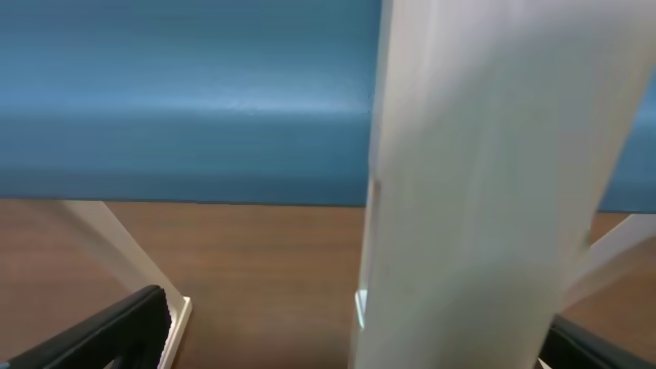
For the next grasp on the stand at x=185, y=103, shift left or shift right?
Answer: Left!
